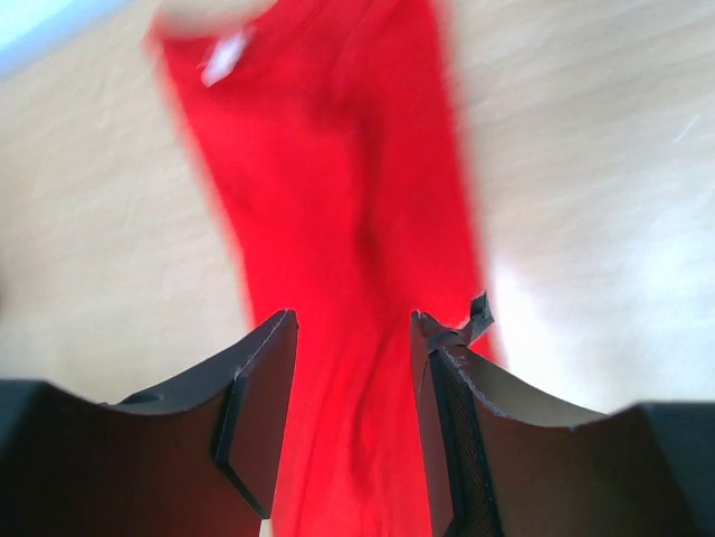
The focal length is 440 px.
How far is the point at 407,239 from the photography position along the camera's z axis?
29.6 centimetres

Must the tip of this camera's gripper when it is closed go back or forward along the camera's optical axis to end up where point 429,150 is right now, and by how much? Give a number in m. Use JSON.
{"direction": "forward", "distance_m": 0.136}

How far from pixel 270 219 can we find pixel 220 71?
118mm

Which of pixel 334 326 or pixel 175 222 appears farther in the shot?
pixel 175 222

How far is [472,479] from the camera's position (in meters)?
0.073

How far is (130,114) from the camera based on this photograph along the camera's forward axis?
0.368 meters

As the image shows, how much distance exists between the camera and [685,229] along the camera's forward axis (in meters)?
0.246

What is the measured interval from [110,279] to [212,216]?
143 millimetres

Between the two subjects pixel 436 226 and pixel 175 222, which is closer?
pixel 436 226

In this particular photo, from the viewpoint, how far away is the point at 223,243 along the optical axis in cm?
36.2

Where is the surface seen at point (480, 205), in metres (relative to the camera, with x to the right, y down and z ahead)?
(0.079, -0.041, 0.283)

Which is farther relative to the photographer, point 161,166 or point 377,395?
point 161,166

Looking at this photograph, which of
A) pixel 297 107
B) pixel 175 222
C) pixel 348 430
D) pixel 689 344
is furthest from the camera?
pixel 175 222

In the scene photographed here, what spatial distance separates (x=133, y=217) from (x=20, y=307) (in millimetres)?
211

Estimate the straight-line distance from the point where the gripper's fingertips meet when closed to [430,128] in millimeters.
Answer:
178

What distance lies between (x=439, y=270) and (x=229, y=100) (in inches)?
7.97

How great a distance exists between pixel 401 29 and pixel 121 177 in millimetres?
272

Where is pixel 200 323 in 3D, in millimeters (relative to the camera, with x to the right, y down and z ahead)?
(-142, 50, 390)

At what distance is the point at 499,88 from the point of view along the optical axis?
0.265 m

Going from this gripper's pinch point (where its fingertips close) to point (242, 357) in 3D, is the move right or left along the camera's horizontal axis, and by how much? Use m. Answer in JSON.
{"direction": "left", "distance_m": 0.023}

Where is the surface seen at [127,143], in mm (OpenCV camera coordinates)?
(-200, -107, 376)

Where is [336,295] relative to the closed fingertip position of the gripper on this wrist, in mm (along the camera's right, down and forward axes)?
(-14, 3, 174)

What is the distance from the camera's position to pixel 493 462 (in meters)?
0.061

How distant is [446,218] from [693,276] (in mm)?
146

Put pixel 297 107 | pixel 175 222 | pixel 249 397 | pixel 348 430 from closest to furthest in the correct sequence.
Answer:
pixel 249 397 < pixel 297 107 < pixel 348 430 < pixel 175 222

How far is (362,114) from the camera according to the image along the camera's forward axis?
295 mm

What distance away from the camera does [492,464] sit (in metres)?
0.062
